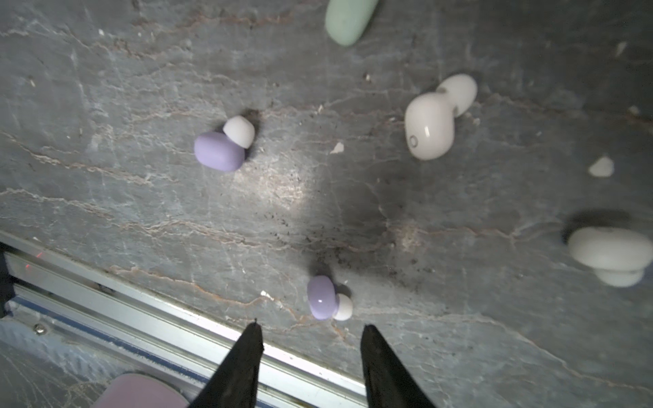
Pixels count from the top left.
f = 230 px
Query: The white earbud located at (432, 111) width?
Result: 0.016 m
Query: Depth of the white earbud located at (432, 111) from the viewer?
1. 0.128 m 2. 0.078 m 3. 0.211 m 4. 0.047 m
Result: 2.
